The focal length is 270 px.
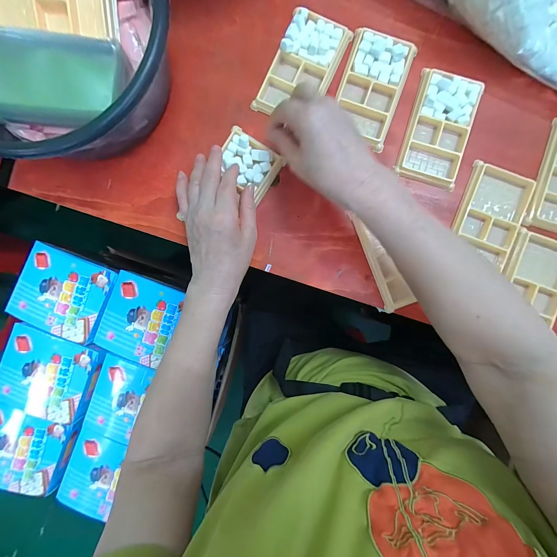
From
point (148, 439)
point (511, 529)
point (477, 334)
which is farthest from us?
point (148, 439)

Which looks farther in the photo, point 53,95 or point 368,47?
point 368,47

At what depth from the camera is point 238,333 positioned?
67.1cm

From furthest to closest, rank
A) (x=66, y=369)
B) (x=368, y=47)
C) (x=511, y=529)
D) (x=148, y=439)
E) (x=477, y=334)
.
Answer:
(x=66, y=369) > (x=368, y=47) > (x=148, y=439) > (x=477, y=334) > (x=511, y=529)

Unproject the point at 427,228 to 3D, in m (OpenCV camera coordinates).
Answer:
(0.132, -0.044, 0.236)

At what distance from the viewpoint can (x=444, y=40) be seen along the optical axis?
0.34 meters

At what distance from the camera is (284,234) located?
347mm

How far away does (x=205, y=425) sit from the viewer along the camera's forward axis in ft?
1.04

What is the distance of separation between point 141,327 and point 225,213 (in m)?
0.32

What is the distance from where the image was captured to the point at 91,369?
0.49 m

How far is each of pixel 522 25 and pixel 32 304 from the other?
31.79 inches

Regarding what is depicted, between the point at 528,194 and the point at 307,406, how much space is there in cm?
37.8

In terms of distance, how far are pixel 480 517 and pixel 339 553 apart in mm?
102

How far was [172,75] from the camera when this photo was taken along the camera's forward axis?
13.13 inches

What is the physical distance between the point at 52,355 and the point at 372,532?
22.40 inches

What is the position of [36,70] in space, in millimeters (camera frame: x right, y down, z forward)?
(-260, -224, 286)

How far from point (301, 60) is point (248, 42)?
75 mm

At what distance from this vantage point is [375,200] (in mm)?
238

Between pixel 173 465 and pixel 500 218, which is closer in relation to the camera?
pixel 173 465

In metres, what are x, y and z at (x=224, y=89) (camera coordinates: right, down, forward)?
(-0.069, -0.242, 0.339)

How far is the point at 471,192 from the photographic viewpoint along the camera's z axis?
333mm

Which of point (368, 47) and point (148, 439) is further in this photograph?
point (368, 47)

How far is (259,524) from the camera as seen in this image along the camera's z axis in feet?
0.62
